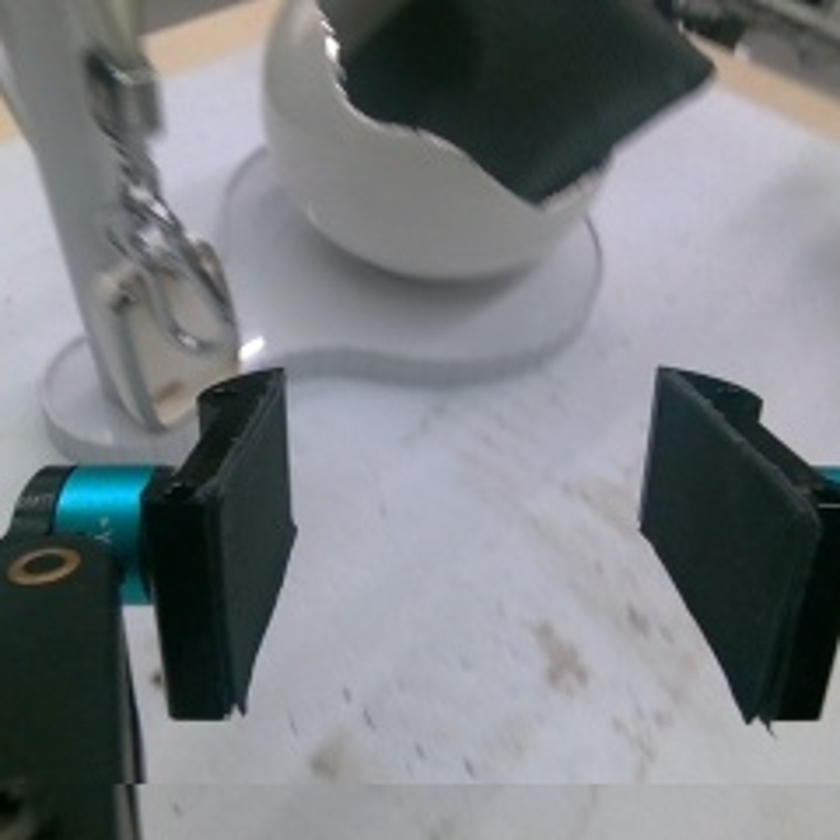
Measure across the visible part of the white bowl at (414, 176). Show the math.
Physical size ≈ 11.5 cm
Edges: (265, 82), (534, 259)
Apparent size = √((534 − 265)² + (259 − 82)²) = 322 px
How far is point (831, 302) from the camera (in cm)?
36.4
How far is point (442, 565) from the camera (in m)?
0.243
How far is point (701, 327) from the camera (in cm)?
33.8
